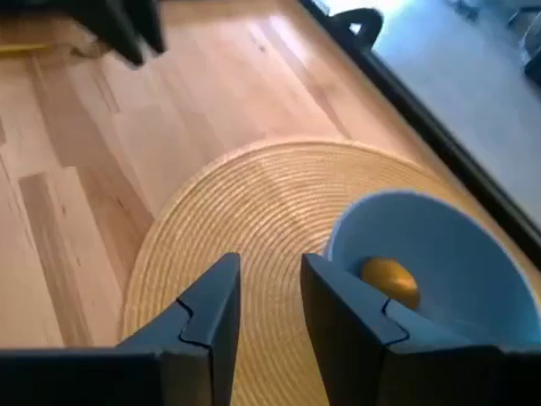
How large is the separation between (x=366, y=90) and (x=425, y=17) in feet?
8.233

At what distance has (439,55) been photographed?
2305 millimetres

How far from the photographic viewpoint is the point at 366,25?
0.514m

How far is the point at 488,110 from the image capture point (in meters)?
2.102

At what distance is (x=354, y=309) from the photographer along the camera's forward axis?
2.83 inches

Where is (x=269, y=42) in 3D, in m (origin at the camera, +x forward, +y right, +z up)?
(0.472, -0.002, 0.203)

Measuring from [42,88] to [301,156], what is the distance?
0.847ft

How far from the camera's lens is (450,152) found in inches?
17.20

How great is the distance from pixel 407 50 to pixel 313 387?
2.359 m

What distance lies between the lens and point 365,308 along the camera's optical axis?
0.073m

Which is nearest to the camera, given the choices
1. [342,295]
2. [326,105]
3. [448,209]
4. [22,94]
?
[342,295]

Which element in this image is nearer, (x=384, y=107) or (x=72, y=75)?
(x=72, y=75)

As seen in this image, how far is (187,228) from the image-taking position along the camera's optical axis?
0.974ft

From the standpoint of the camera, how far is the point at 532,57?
7.839 ft

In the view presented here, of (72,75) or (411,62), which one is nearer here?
(72,75)

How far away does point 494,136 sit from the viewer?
6.515 feet

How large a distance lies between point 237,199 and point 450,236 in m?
0.174

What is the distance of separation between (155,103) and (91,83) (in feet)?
0.216

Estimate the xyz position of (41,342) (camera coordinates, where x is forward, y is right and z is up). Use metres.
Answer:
(0.224, -0.147, -0.090)

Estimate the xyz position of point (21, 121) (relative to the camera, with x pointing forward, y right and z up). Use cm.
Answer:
(30.8, -22.0, 7.2)

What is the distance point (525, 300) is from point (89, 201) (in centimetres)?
32.9

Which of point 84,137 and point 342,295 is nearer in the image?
point 342,295

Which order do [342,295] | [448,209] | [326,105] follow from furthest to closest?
[326,105], [448,209], [342,295]
